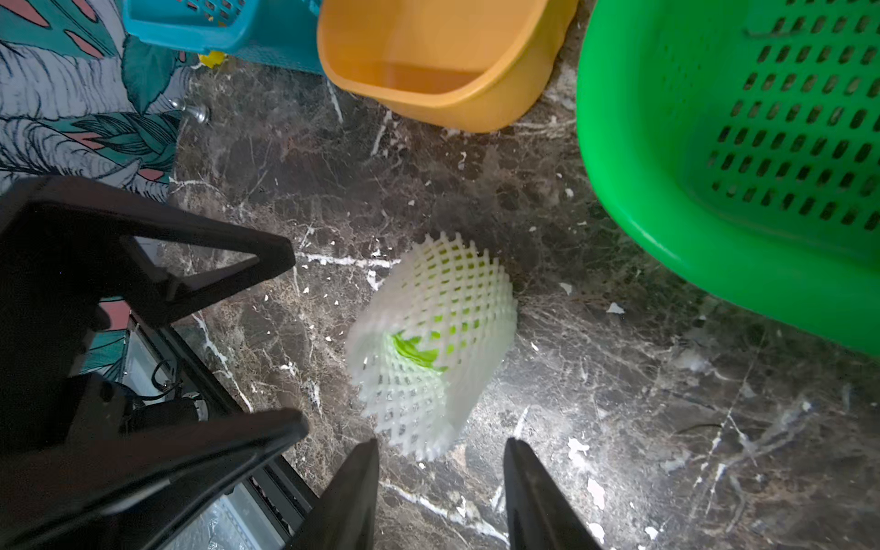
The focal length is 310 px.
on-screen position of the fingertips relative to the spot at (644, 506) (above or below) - above
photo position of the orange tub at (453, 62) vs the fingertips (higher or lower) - higher
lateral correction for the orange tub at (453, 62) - right
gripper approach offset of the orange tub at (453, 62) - 21.1 cm
